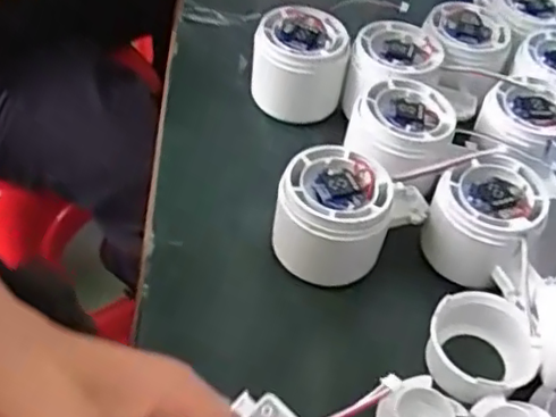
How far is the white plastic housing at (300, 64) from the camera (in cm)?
44.2
